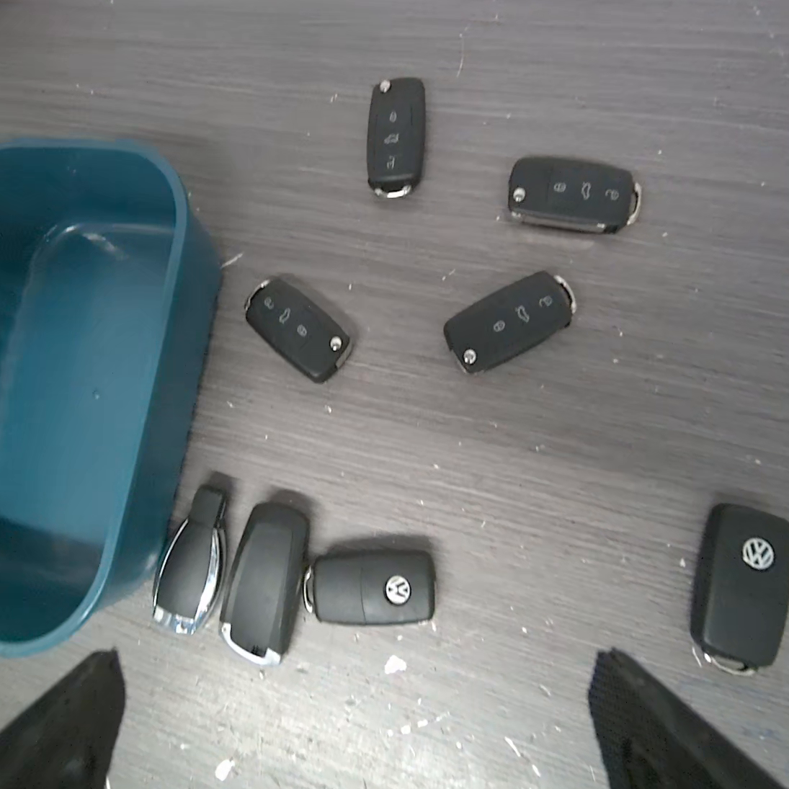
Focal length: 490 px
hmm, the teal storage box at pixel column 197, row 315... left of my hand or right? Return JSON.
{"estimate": "left"}
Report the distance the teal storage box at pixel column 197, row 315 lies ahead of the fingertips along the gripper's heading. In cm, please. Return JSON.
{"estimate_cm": 19.7}
